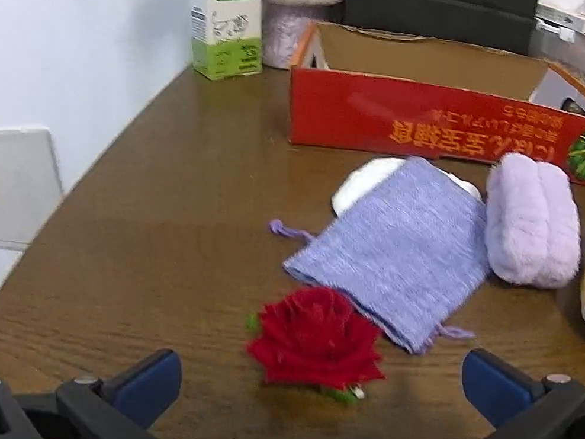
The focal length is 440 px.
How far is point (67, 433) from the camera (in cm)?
8.2
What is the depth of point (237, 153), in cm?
36.3
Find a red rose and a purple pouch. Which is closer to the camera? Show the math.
Red rose: pixel (313, 340), depth ≈ 17.6 cm
Purple pouch: pixel (405, 252), depth ≈ 26.1 cm
Comparison: 17.6 < 26.1
Answer: red rose
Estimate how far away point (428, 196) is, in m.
0.294
